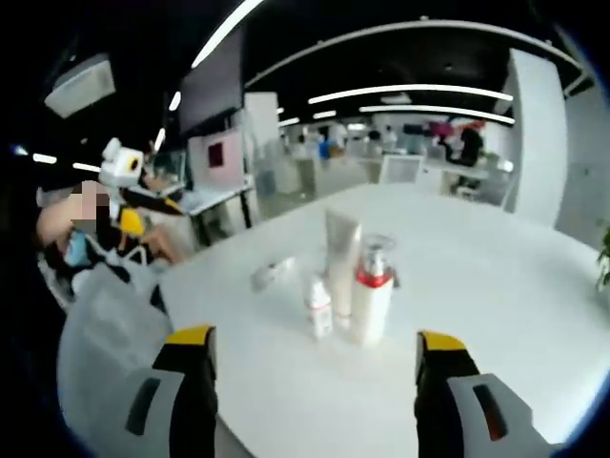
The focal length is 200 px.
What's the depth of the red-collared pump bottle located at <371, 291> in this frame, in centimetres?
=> 22.0 cm
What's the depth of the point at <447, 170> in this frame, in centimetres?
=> 187.9 cm
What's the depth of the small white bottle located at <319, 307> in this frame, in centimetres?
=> 24.6 cm
